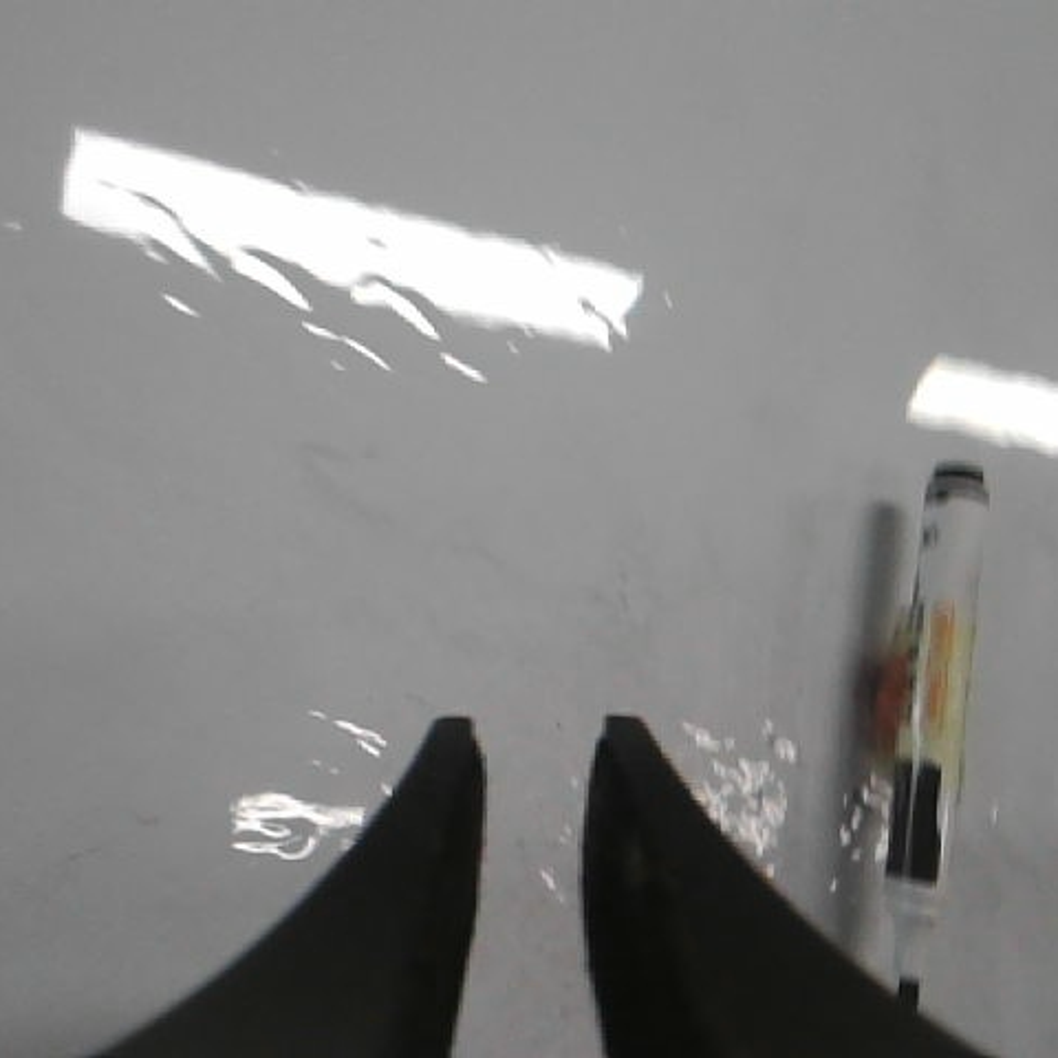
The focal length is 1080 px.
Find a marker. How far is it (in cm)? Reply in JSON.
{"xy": [955, 497], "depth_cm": 29.1}
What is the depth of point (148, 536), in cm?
20.0
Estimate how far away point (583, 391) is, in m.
0.255
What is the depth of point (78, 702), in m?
0.190
